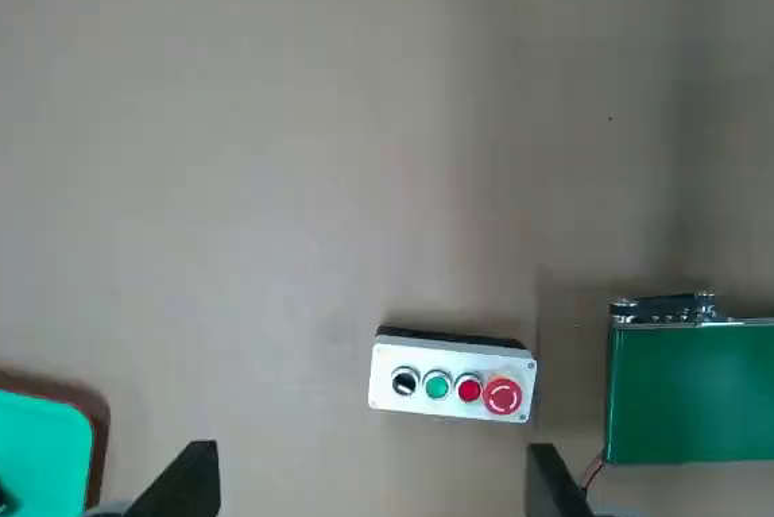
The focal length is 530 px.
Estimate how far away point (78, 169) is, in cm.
56.4
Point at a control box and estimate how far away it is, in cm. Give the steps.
Position in the image: (436, 374)
Edges: (371, 366), (534, 383)
Size in the image = √((534 − 371)² + (383 − 366)²) = 164 px
True size ≈ 17.0 cm
Depth = focal length × true size ÷ size in the image = 530 × 17.0 ÷ 164 = 54.9 cm
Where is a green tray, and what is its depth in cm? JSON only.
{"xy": [34, 442], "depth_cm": 60.7}
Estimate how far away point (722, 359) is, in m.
0.544
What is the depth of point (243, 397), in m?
0.614
